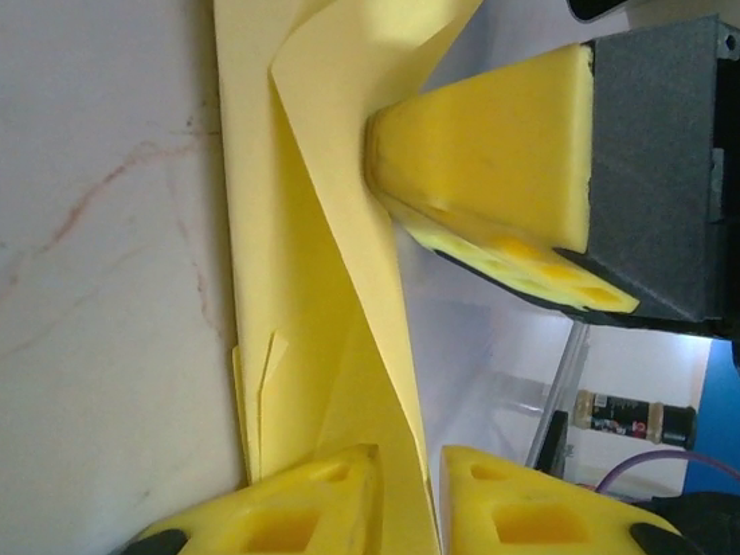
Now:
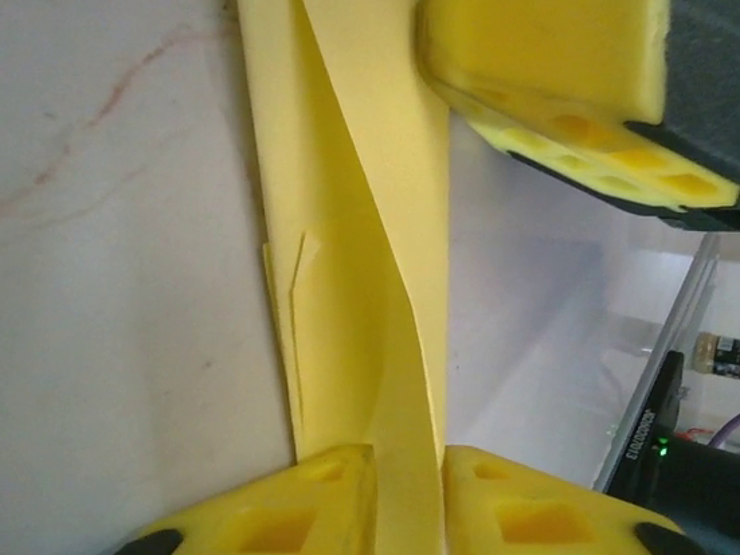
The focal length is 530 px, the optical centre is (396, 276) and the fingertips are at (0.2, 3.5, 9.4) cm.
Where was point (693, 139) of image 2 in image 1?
[610, 266]
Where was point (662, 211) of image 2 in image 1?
[566, 308]
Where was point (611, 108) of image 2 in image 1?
[545, 236]
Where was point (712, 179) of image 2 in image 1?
[619, 294]
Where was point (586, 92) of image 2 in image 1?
[523, 220]
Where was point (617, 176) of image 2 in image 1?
[533, 280]
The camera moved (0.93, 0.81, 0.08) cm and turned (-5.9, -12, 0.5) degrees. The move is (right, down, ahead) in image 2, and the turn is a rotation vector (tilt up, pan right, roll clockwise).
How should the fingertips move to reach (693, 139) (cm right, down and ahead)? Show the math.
Same point in image 1: (610, 266)
Lens distortion: small
Corrected for the turn = (610, 266) rotated by (5.9, 12, -0.5) degrees = (756, 204)
Disparity in y = 204 − 139 = 65 px
Pixels from centre = 204 − 276 = -72 px
Depth = (focal length × move down − pixels from centre × move ahead) ÷ disparity = (530 × 0.81 − (-72) × 0.08) ÷ 65 = (429.3 − (-5.76)) ÷ 65 = 435.06 ÷ 65 = 6.7 cm
Right of the camera = (x − centre x) × depth ÷ focal length = (693 − 396) × 6.7 ÷ 530 = 3.8 cm
Down from the camera = (y − centre y) × depth ÷ focal length = (139 − 276) × 6.7 ÷ 530 = -1.7 cm
From the fingertips = (right, down, depth) − fingertips = (3.8, -1.7, 6.7) − (0.2, 3.5, 9.4) = (3.6, -5.2, -2.7) cm
Between the fingers? no
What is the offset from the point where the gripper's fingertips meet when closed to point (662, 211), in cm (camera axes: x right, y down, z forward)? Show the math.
Same point in image 1: (566, 308)
Lens distortion: small
Corrected for the turn = (566, 308) rotated by (5.9, 12, -0.5) degrees = (699, 251)
Disparity in y = 251 − 211 = 40 px
Pixels from centre = 251 − 276 = -25 px
Depth = (focal length × move down − pixels from centre × move ahead) ÷ disparity = (530 × 0.81 − (-25) × 0.08) ÷ 40 = (429.3 − (-2)) ÷ 40 = 431.3 ÷ 40 = 10.8 cm
Right of the camera = (x − centre x) × depth ÷ focal length = (662 − 396) × 10.8 ÷ 530 = 5.4 cm
Down from the camera = (y − centre y) × depth ÷ focal length = (211 − 276) × 10.8 ÷ 530 = -1.3 cm
From the fingertips = (right, down, depth) − fingertips = (5.4, -1.3, 10.8) − (0.2, 3.5, 9.4) = (5.2, -4.8, 1.4) cm
Between the fingers? no
